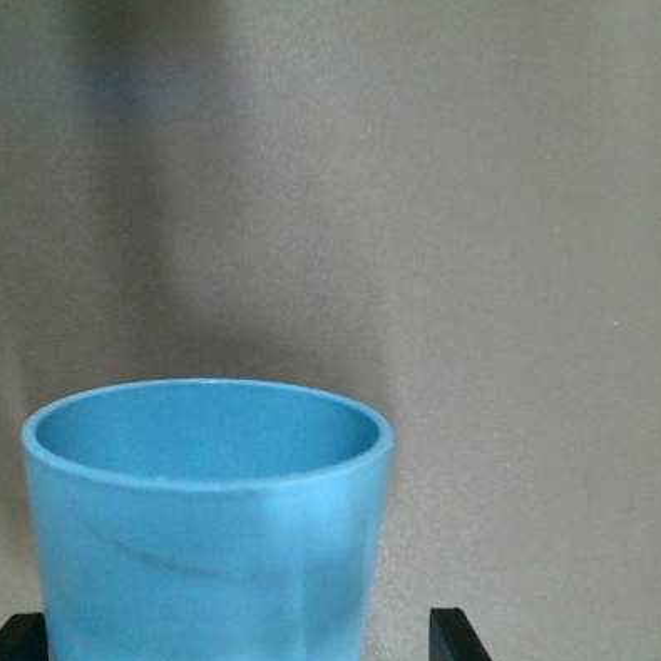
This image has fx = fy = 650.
### fingertips to the cup at (204, 571), full move in tool frame pls
No need to be exact.
Left 3 millimetres, up 35 millimetres, back 50 millimetres

